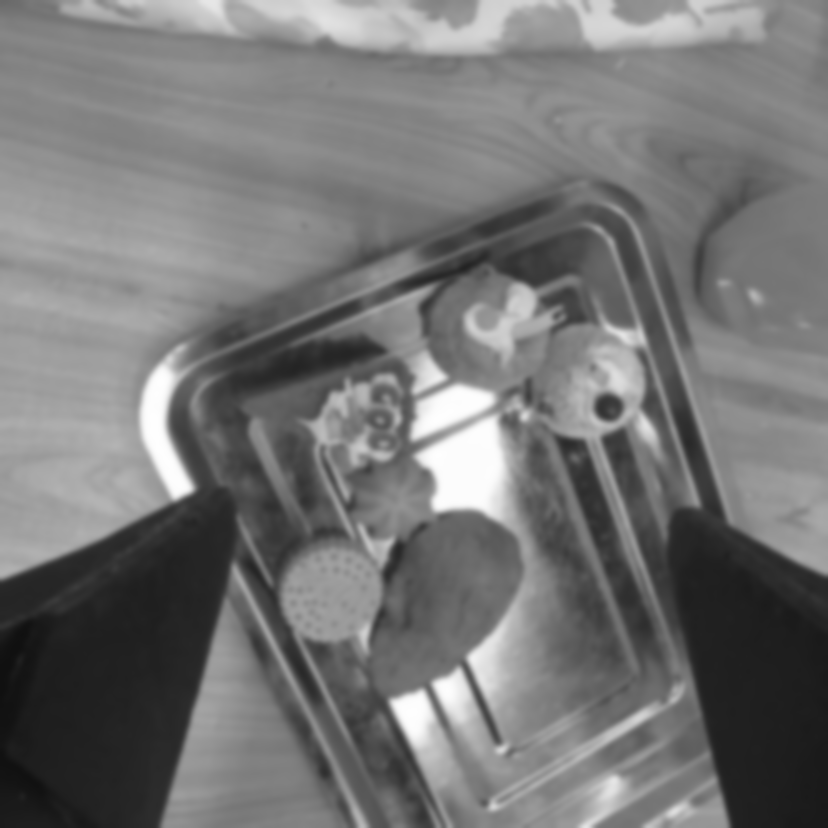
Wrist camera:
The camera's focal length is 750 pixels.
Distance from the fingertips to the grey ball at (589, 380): 0.206 meters.
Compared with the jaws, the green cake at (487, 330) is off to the right.
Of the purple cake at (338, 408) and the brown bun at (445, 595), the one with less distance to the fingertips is the purple cake.
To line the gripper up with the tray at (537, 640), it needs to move 0.043 meters to the right.
